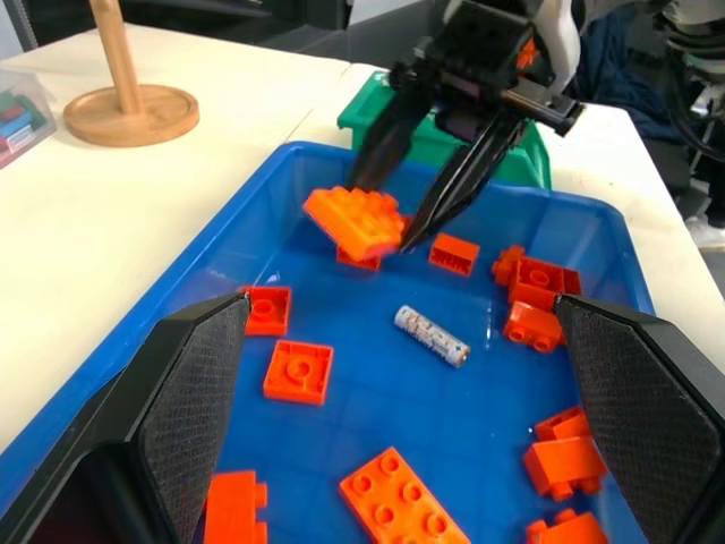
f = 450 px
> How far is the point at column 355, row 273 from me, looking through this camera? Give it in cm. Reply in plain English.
Estimated at 30.1 cm.
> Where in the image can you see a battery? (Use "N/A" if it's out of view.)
column 431, row 336
